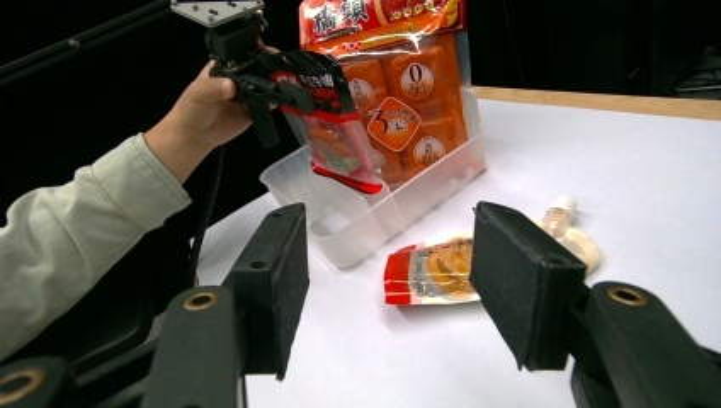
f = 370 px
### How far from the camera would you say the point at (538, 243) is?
Approx. 3.1 in

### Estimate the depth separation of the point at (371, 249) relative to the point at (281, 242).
Approx. 11.6 in

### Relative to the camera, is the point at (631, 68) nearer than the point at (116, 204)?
No

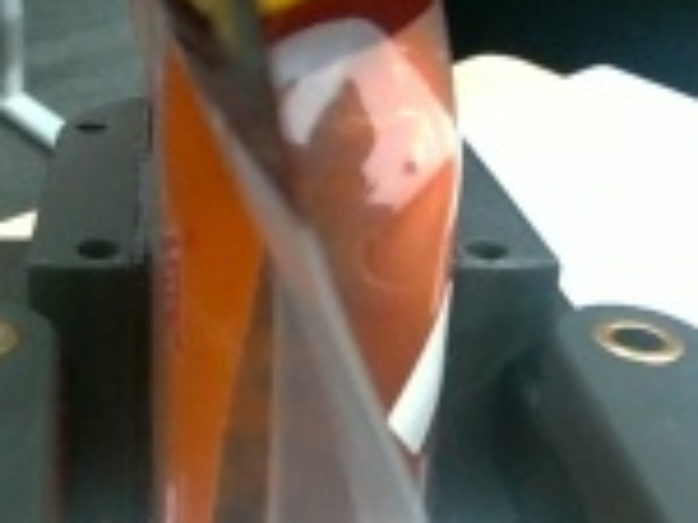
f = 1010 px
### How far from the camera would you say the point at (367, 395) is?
Approx. 2.8 in

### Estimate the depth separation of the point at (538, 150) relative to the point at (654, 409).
Approx. 19.2 in

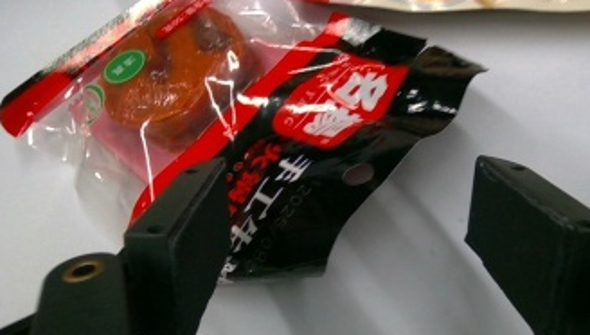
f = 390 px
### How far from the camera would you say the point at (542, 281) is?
Approx. 2.6 in

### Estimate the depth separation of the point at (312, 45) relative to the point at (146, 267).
Approx. 3.1 in

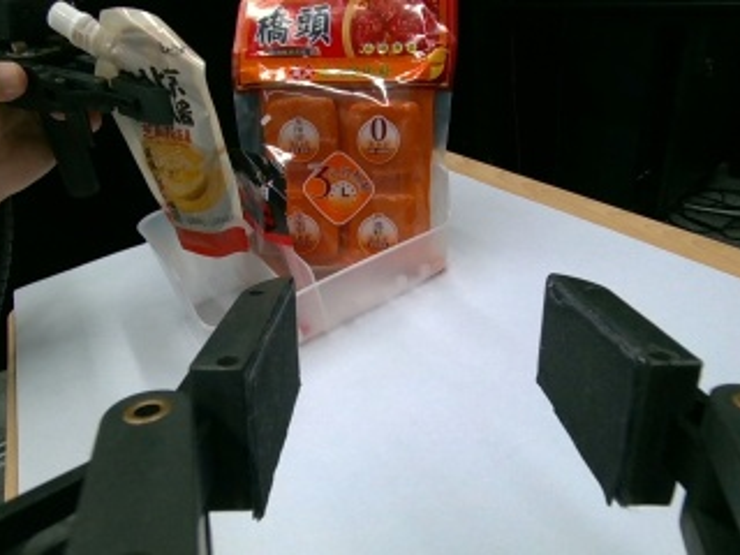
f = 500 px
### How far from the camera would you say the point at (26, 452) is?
Approx. 13.4 in

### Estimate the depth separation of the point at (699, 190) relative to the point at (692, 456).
Approx. 69.2 in

